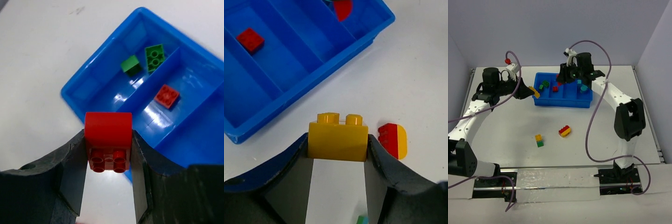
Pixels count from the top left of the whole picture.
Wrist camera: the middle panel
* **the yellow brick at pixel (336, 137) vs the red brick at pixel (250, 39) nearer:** The yellow brick.
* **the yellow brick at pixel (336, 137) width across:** 3 centimetres.
